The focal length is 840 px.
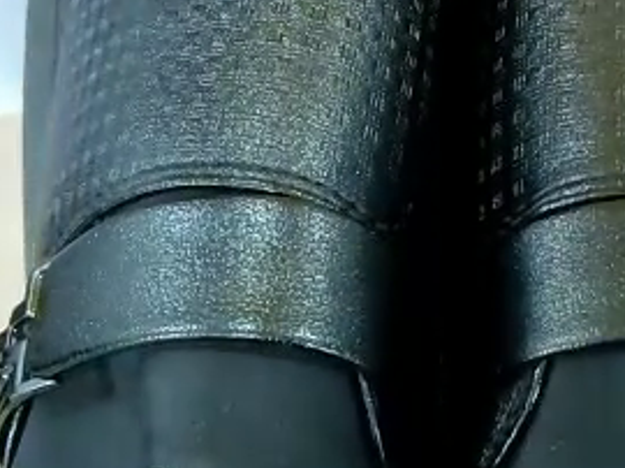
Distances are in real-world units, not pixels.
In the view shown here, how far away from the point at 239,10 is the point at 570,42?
0.161 ft

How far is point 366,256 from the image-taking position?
116 mm

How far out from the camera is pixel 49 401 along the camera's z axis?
11.2 cm

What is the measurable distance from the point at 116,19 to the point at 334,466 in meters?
0.077

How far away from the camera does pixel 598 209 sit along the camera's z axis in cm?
10.8

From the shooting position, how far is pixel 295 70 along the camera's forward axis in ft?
0.395

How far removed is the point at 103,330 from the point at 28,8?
0.149 metres

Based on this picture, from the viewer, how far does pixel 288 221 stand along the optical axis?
11.3 cm

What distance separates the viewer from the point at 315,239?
4.45 inches

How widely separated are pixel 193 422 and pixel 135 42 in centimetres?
5.9

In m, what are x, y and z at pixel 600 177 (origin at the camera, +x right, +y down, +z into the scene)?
(0.039, -0.008, 0.109)

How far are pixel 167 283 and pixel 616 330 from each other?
5.8cm

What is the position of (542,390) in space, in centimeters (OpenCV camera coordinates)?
(2.9, 2.0, 10.3)

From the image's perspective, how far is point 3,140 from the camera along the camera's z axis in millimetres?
347

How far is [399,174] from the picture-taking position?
0.123m

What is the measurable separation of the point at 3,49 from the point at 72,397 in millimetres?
1396

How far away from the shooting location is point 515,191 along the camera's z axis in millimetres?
118

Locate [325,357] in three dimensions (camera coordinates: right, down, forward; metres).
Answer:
(0.002, 0.016, 0.108)
